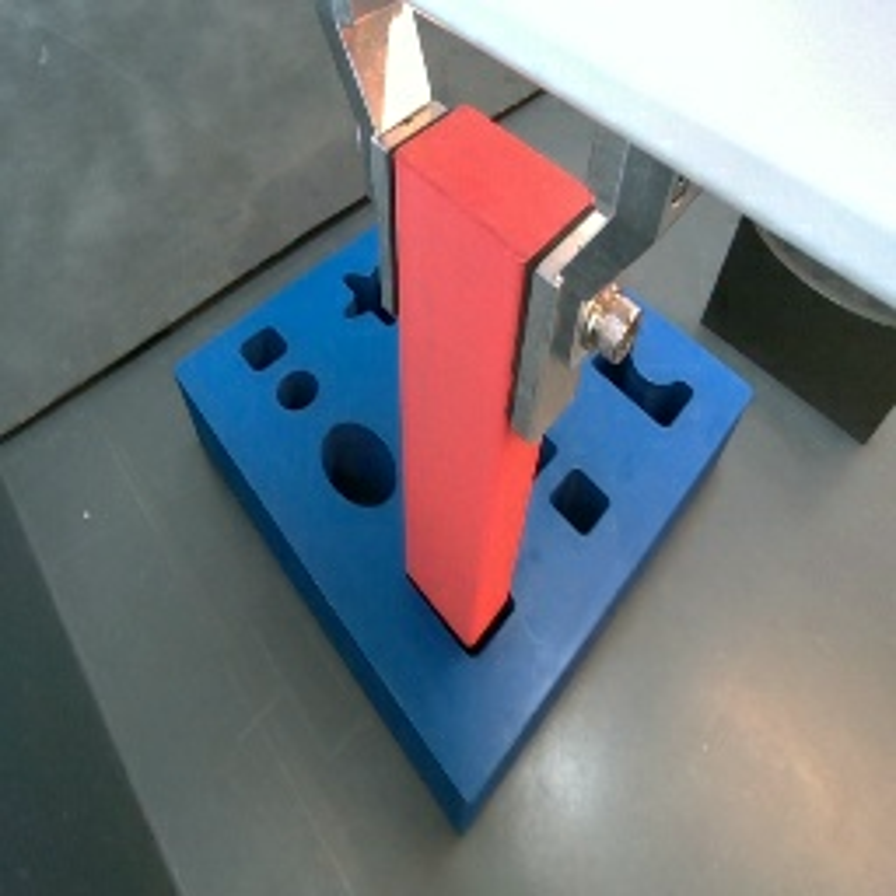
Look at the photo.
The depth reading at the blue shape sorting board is 0.31 m.
